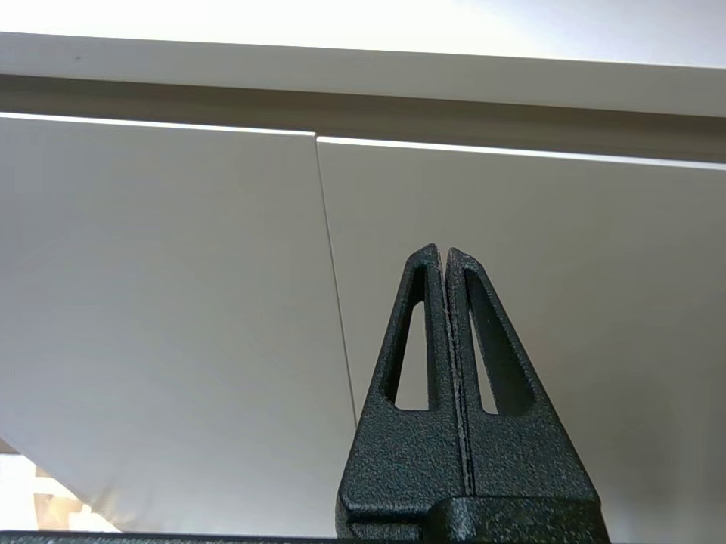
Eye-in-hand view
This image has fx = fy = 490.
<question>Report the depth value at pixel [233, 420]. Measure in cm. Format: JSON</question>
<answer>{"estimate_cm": 53.9}</answer>
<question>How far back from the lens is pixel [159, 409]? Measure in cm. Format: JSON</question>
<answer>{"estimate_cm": 55.1}</answer>
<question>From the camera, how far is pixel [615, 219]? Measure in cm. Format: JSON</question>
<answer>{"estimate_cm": 27.9}</answer>
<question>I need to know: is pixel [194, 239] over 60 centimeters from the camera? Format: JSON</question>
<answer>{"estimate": false}</answer>
